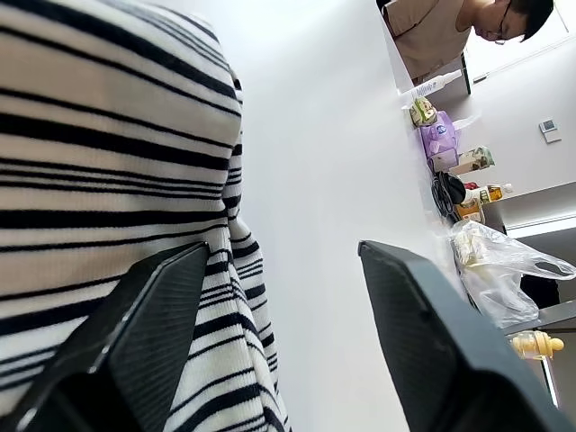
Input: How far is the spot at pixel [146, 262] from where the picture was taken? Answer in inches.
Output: Roughly 3.1in.
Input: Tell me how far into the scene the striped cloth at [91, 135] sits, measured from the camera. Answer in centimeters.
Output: Roughly 7.3cm.
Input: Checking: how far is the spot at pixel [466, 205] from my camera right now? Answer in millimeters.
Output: Roughly 818mm.
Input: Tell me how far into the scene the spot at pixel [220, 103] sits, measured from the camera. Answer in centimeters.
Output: Roughly 9.1cm.
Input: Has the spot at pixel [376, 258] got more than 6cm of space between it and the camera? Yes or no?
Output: Yes.
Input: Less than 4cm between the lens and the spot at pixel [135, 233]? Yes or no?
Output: No.
